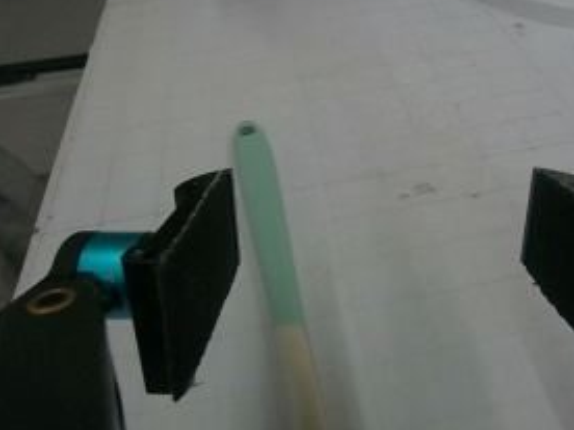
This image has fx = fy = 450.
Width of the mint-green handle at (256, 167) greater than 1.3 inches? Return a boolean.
False
